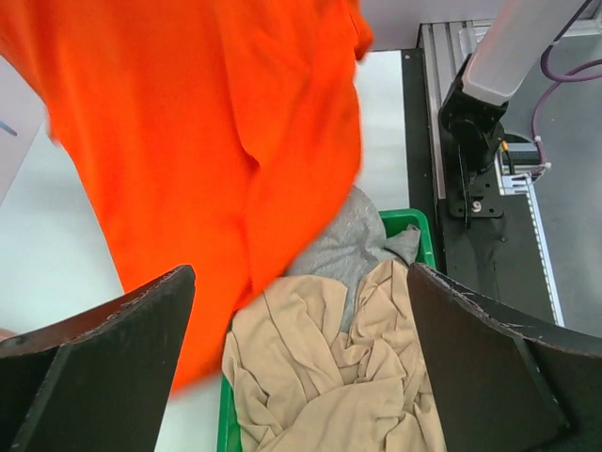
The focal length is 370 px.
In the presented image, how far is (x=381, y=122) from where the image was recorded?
0.604 meters

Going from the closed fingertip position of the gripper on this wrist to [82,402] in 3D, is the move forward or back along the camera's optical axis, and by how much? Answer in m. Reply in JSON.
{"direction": "back", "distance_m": 0.075}

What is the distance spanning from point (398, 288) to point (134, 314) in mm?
369

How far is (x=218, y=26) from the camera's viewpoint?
1.244 feet

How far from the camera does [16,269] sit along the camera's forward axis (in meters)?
0.578

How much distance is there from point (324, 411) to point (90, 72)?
435 mm

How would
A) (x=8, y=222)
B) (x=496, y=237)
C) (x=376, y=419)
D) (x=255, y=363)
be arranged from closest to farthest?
(x=376, y=419) → (x=255, y=363) → (x=496, y=237) → (x=8, y=222)

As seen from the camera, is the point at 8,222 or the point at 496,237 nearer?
the point at 496,237

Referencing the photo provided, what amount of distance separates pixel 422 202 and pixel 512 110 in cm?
21.5

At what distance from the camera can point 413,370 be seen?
381 mm

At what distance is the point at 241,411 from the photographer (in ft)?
1.304

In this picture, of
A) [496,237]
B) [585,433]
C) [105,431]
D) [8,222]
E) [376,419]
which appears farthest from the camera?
[8,222]

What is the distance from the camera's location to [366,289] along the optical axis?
43.4cm

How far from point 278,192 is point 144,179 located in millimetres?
156

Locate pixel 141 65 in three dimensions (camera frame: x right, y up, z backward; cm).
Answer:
(-17.3, 17.3, -38.7)

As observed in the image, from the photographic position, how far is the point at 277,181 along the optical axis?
0.417m

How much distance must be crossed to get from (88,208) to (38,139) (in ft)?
0.755

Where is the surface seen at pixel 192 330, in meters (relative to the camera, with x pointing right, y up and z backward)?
(-0.129, -0.116, -0.422)

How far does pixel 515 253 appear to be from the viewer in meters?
0.471

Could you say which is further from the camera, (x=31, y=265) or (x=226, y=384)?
(x=31, y=265)

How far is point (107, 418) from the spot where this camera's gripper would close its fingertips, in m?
0.083

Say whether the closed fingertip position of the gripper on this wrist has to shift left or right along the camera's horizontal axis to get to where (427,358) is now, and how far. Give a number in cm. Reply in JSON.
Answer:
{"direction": "right", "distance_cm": 4.4}

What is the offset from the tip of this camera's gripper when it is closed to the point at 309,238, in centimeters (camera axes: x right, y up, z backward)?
(0.9, 0.6, -28.4)

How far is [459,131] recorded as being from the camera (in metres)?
0.442

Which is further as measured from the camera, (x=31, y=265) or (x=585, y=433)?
(x=31, y=265)

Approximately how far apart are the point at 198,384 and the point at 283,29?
428mm

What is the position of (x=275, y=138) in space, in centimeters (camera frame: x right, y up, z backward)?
(-3.2, 10.0, -40.9)
